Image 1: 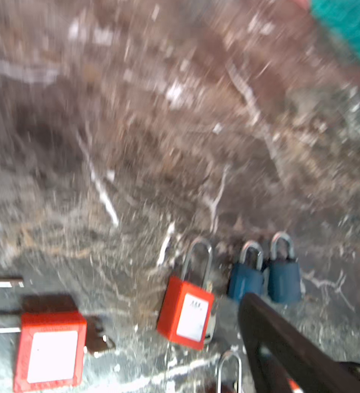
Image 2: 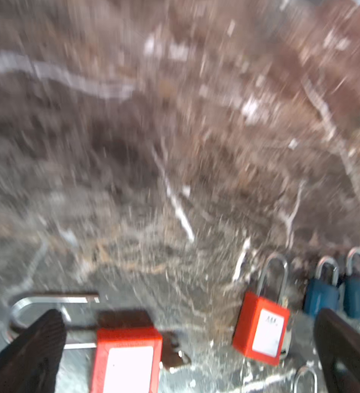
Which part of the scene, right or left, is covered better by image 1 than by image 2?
right

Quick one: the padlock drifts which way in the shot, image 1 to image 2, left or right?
right

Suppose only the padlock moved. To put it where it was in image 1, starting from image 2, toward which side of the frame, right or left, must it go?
left

